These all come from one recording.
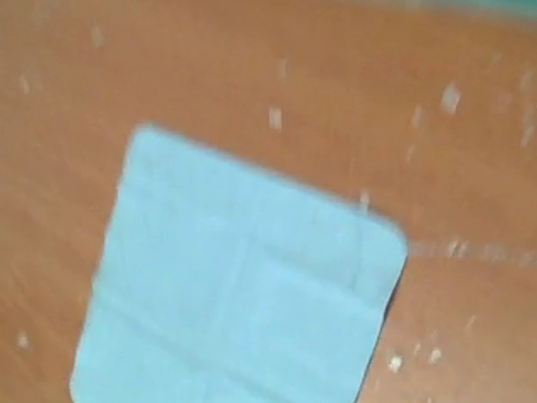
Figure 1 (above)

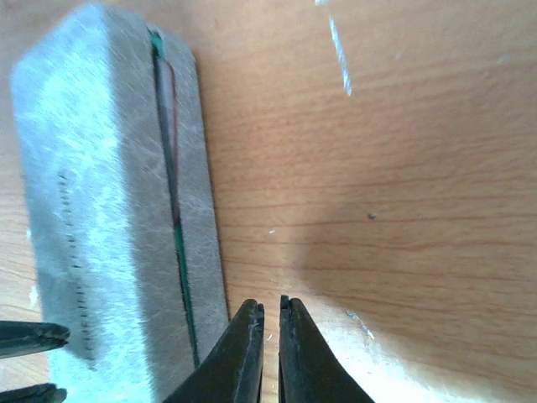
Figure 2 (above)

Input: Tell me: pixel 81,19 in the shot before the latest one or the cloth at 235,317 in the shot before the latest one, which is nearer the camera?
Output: The cloth at 235,317 in the shot before the latest one
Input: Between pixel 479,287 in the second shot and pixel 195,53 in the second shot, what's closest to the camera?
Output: Pixel 479,287 in the second shot
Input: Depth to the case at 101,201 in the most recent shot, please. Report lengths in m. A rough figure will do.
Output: Approximately 0.10 m
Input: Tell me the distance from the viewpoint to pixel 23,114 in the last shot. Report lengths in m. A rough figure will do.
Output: Approximately 0.12 m
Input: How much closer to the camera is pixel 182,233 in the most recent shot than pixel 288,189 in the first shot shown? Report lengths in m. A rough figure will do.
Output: 0.14 m
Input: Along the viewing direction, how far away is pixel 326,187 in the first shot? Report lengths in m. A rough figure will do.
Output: Approximately 0.24 m
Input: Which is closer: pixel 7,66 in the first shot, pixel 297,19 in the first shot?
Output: Pixel 297,19 in the first shot
